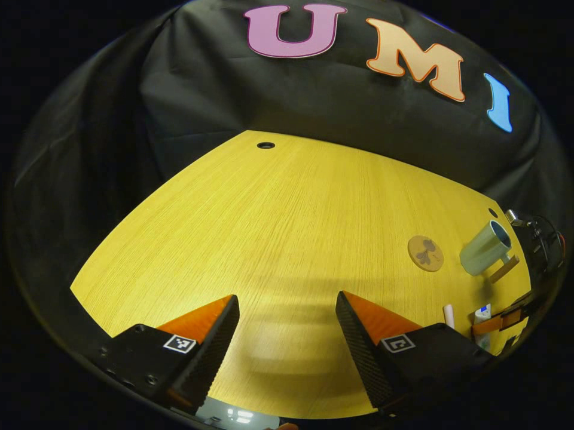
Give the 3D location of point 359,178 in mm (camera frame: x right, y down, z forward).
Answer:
(171, -98, 423)

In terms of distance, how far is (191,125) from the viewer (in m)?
0.551

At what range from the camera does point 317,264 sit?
244 millimetres

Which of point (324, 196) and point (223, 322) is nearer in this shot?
point (223, 322)

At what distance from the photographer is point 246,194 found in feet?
1.120

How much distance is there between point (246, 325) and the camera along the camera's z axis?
0.569ft

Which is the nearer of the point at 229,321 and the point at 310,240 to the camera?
the point at 229,321

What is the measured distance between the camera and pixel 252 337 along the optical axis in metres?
0.164

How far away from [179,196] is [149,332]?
318mm

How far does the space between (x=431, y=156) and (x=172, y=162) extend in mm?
970

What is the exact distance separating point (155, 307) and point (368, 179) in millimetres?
497

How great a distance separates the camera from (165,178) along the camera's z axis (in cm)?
69.6

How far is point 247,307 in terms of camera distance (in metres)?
0.191

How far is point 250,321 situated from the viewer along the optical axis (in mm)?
178

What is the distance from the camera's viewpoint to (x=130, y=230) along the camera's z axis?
0.825ft

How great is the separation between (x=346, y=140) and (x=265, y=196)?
15.88 inches

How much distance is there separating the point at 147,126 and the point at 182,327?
2.561 ft

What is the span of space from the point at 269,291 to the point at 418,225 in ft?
1.030

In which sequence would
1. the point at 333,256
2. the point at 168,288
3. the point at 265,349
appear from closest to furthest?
the point at 265,349, the point at 168,288, the point at 333,256

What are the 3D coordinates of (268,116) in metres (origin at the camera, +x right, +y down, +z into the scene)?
(-0.061, -0.375, 0.559)

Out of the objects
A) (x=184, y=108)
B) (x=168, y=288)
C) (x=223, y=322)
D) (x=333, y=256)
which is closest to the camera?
(x=223, y=322)

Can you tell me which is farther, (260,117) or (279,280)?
(260,117)

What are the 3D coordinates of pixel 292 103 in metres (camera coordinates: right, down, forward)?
(0.015, -0.400, 0.511)
